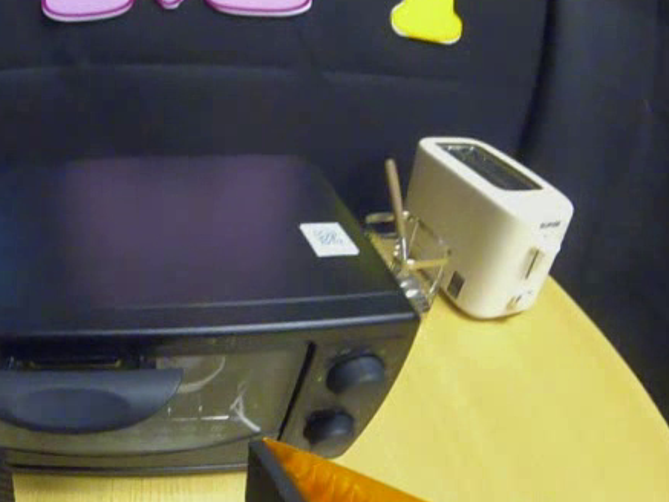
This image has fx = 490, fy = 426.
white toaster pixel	<496, 230>
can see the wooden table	Yes.
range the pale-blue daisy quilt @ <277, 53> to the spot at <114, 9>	Not in frame.
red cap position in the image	Not visible.
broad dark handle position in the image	<72, 397>
